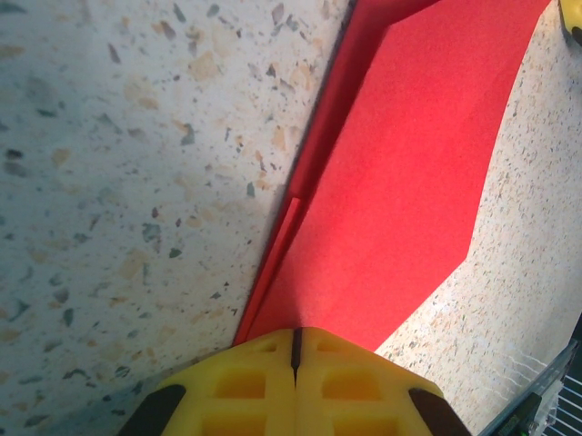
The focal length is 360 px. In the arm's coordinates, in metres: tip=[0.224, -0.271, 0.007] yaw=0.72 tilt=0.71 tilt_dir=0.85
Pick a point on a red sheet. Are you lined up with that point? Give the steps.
Red sheet: pixel (383, 232)
Where the gripper would land, going straight down: (291, 343)
Offset right in the image: about 0.034 m
Offset up in the image: about 0.023 m
Image right, in the arm's axes = (cos(yaw), sin(yaw)) = (cos(0.72), sin(0.72)) = (0.752, 0.659)
Image up, in the arm's axes = (-sin(yaw), cos(yaw)) = (-0.659, 0.752)
Move = offset right * image right + offset up * image up = 0.034 * (0.752, 0.659) + 0.023 * (-0.659, 0.752) = (0.010, 0.040) m
New position = tip + move = (0.224, -0.271) + (0.010, 0.040) = (0.234, -0.231) m
Distance to move = sqrt(0.010^2 + 0.040^2) = 0.041 m
Lined up (within 0.02 m)? 0.041 >= 0.02, so no
